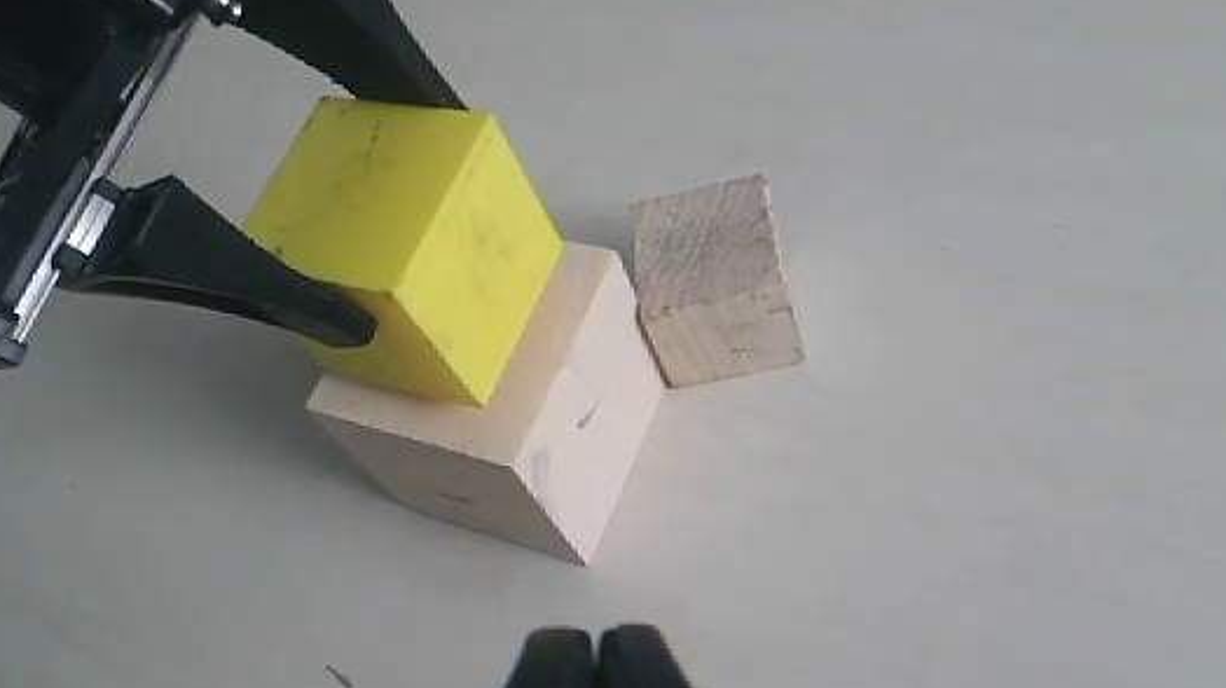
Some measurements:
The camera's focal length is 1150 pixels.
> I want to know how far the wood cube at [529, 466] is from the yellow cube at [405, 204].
9.0 centimetres.
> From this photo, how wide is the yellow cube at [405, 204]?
8.3 centimetres.
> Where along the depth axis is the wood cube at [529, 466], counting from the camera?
34.6 centimetres.
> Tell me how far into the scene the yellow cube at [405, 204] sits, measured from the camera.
30.1 centimetres.
